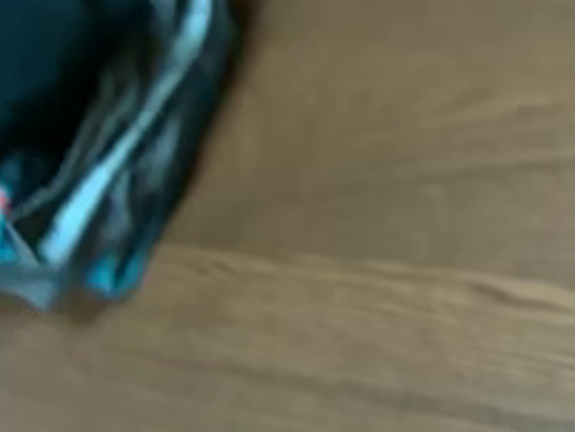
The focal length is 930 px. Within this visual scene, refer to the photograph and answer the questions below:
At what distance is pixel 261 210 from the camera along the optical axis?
0.635m

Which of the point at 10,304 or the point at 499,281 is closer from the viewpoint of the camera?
the point at 499,281

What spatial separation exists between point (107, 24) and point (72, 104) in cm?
5.5

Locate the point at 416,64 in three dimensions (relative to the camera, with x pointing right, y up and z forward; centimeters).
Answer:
(8.6, 10.0, 61.4)

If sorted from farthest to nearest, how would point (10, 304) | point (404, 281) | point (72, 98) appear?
point (10, 304)
point (72, 98)
point (404, 281)

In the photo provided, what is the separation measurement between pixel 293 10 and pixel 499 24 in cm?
17.8

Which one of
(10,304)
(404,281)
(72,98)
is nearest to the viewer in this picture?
(404,281)

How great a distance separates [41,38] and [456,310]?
281 mm

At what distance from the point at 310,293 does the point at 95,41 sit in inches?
7.59

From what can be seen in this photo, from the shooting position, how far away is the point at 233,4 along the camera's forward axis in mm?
752

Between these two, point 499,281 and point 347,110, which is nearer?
point 499,281

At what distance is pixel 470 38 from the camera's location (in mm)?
597

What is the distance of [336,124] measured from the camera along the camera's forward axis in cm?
63.1

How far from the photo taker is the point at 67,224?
62.5cm

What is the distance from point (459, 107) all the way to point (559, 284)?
0.480 ft

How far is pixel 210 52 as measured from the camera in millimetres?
678

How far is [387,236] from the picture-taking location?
22.25 inches

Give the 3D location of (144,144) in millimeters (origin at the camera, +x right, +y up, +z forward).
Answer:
(-87, 46, 645)

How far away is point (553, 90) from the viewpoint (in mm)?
541

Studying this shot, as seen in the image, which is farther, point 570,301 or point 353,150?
point 353,150

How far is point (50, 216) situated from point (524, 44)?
313 millimetres

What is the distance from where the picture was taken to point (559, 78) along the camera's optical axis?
1.778 ft

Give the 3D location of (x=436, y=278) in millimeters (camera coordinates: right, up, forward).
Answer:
(86, -36, 530)
